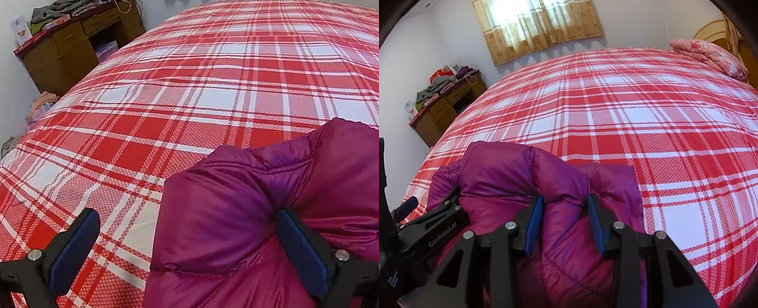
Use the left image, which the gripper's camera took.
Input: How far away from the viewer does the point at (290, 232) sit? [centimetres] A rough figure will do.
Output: 9 centimetres
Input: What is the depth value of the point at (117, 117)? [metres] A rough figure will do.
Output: 0.25 metres
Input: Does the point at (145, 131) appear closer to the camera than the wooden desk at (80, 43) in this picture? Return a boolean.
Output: true
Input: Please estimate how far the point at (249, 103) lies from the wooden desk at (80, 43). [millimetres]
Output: 1526 millimetres
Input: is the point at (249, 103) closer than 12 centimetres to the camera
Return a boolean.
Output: false
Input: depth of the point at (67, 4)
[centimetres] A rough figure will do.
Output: 118 centimetres
